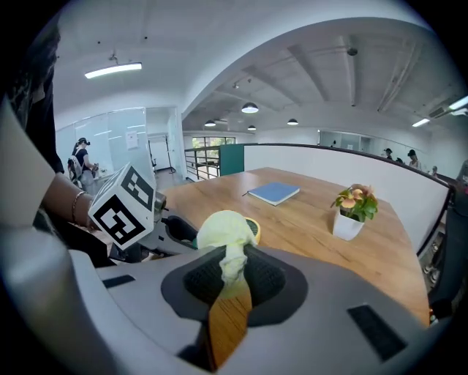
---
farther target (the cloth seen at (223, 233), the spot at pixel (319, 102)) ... the spot at pixel (319, 102)
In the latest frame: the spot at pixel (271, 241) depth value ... 9.4 inches
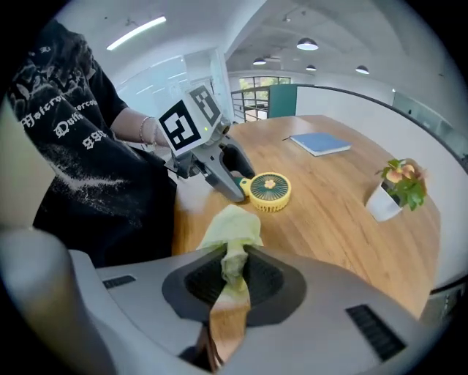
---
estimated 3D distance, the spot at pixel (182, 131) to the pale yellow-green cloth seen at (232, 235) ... 5.3 inches
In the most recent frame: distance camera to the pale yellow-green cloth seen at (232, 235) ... 4.0 inches
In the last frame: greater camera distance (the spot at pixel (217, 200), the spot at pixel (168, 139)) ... the spot at pixel (217, 200)
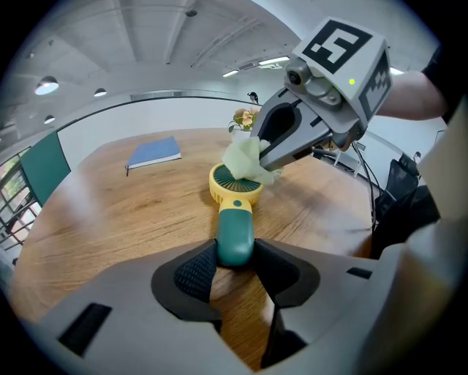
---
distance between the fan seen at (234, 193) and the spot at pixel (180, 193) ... 4.0 inches
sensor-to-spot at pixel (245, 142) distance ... 5.2 inches
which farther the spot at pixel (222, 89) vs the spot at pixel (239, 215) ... the spot at pixel (222, 89)
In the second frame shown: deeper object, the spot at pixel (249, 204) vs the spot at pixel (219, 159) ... the spot at pixel (249, 204)
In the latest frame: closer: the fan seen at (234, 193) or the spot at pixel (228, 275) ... the spot at pixel (228, 275)
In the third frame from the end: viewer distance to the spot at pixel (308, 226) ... 10.8 inches
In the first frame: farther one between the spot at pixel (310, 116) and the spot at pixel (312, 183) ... the spot at pixel (310, 116)
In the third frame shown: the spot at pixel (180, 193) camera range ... 6.7 inches
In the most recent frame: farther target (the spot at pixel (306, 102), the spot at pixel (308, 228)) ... the spot at pixel (308, 228)
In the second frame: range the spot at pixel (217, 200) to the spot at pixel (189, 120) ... 6.6 inches
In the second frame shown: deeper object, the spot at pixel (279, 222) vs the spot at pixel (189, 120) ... the spot at pixel (279, 222)
